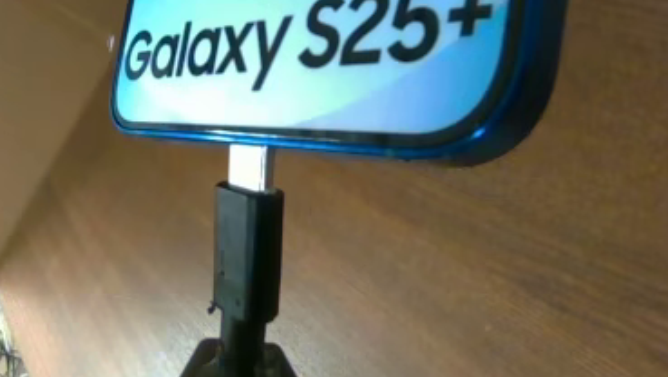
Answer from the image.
The camera sees point <35, 352> at a depth of 65.2 cm.
Point <209, 236> and point <73, 272> sit about 22.8 cm from each other.
Point <42, 49> and point <614, 287> sit about 68.4 cm from each other.
From where the picture was taken, point <279, 330> is about 46.3 cm away.
The Euclidean distance from point <629, 260> to point <35, 352> measures 61.0 cm.
In this image, the depth of point <42, 49> is roughly 71.1 cm.
Along the camera's viewing axis, point <73, 272> is 66.2 cm out.
